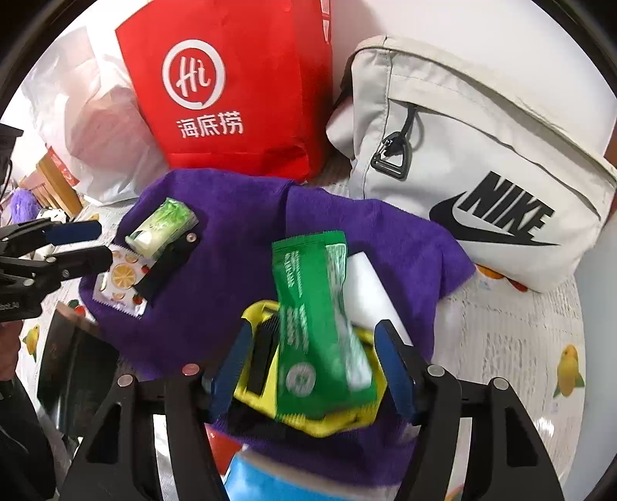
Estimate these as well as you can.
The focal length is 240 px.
> What's the depth to the spot at (174, 247)? A rough figure will do.
22 cm
> What's the depth to the spot at (354, 264)? A rough figure will do.
16 cm
> What's the depth to the spot at (204, 287)? A rough figure will do.
20 cm
> What's the depth to the spot at (349, 105)? A rough figure will do.
20 cm
> What's the depth to the spot at (282, 335)? A rough figure will do.
13 cm
> What's the depth to the spot at (392, 233)? A rough figure will do.
19 cm
